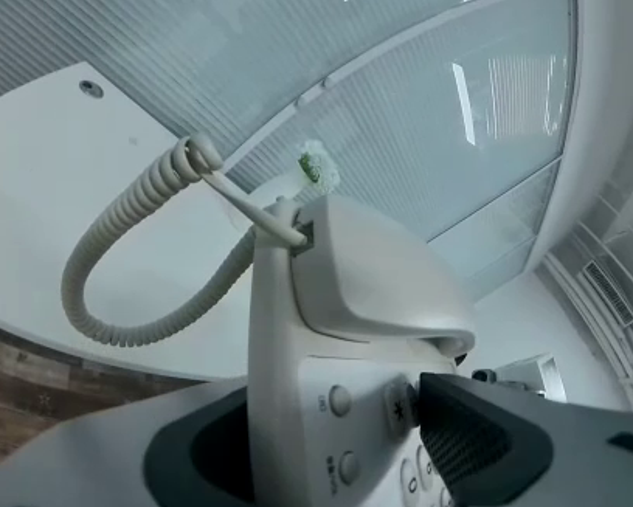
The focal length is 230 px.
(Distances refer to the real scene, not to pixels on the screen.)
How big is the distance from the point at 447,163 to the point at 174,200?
3.319 ft

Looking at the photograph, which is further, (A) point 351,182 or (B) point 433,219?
(B) point 433,219

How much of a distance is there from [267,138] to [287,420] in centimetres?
76.7

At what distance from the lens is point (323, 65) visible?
1.839ft

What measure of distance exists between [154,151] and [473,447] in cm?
65.3

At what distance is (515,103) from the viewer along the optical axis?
699 mm

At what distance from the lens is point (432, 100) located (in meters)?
0.68

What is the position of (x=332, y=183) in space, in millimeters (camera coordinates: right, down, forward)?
(36, -166, 545)

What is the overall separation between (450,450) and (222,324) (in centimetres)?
40.5

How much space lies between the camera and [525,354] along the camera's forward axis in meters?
2.15

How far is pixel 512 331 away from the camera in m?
2.32

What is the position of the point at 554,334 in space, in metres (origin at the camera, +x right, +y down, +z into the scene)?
(3.150, 1.068, 2.051)

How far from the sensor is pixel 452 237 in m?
1.33

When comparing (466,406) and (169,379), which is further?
(169,379)

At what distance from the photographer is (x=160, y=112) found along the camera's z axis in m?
0.54

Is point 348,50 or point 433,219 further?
point 433,219

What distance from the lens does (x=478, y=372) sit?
0.20 m
